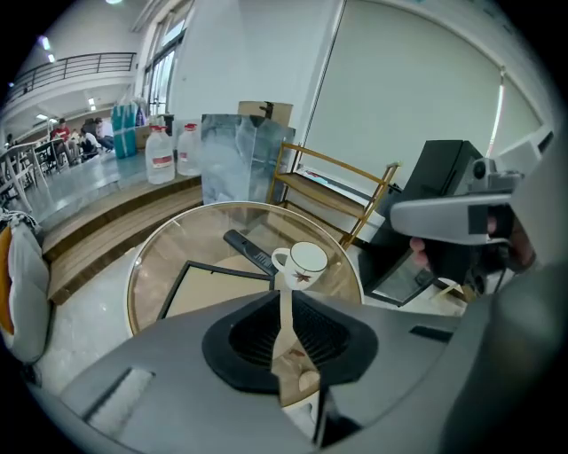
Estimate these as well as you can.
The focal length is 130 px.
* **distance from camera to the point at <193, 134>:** 101.7 cm.
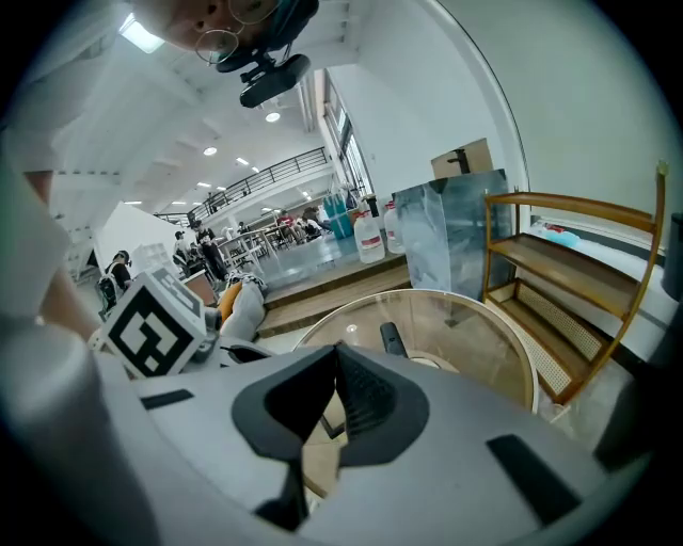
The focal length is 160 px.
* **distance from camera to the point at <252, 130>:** 450.6 cm.
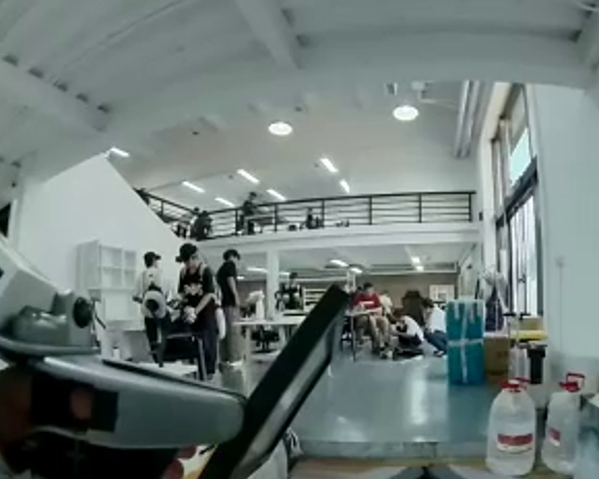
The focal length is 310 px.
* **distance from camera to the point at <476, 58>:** 168.0 cm.
